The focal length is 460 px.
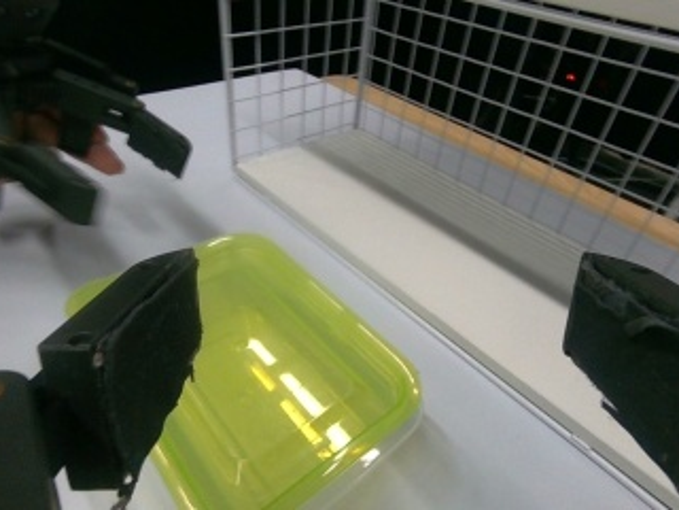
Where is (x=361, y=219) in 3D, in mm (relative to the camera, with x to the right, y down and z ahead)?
(18, -28, 365)

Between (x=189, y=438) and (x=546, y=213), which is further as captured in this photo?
(x=546, y=213)

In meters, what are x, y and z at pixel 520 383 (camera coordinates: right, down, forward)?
(0.101, 0.071, 0.256)

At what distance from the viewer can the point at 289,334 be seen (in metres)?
0.282

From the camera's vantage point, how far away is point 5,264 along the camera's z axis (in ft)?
1.013

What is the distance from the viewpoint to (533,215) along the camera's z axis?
40.1cm

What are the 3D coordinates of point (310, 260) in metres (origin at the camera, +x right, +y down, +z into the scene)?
(-0.021, 0.004, 0.343)

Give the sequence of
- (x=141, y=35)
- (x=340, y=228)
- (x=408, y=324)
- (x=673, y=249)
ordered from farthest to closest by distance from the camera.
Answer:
(x=141, y=35)
(x=673, y=249)
(x=340, y=228)
(x=408, y=324)

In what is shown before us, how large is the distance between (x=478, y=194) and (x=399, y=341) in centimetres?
18.6

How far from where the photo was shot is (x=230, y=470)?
0.706ft

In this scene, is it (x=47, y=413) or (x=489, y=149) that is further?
(x=489, y=149)

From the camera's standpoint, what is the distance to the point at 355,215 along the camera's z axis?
14.46 inches

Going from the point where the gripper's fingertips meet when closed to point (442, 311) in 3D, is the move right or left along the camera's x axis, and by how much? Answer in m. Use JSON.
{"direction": "right", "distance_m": 0.057}

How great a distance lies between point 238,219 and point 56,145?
136 millimetres

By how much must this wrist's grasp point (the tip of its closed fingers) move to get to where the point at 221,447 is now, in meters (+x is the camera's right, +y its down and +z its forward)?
(-0.065, 0.087, 0.111)

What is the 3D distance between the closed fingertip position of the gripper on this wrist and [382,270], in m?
0.206

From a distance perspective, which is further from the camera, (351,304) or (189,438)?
(351,304)

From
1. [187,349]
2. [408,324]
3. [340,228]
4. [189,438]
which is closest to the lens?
[187,349]

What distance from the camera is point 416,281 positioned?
0.313 meters

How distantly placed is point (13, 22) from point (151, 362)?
0.858 ft

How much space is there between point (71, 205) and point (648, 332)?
211mm

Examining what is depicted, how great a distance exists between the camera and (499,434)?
0.244 m

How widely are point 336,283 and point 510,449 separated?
0.489ft

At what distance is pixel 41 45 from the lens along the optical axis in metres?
0.262

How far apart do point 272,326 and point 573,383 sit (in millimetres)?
177

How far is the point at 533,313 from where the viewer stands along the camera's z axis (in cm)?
29.8

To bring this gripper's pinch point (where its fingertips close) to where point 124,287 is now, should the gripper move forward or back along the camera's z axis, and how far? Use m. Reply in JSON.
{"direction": "back", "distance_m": 0.035}
